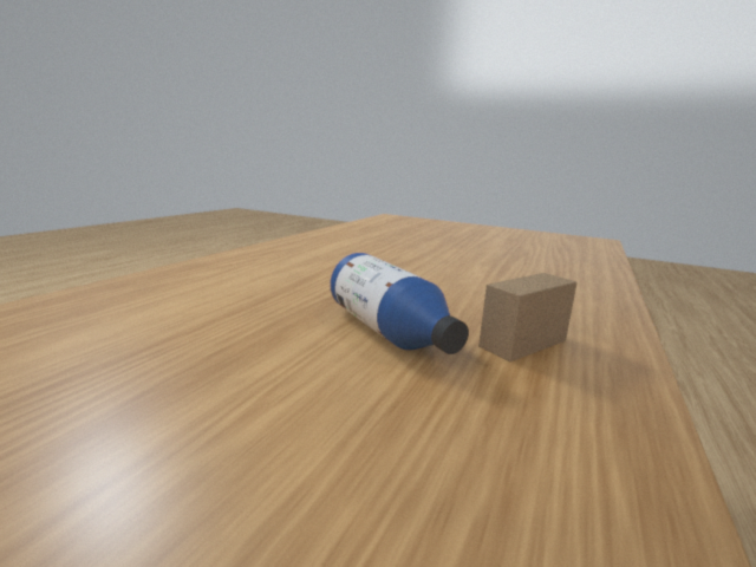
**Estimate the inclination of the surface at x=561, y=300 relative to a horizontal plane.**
90 deg

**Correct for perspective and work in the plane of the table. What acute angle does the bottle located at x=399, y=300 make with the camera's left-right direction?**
59 deg

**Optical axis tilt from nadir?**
73 deg

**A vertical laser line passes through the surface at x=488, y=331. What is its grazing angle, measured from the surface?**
0 deg

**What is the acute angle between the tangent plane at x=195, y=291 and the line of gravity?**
90 deg

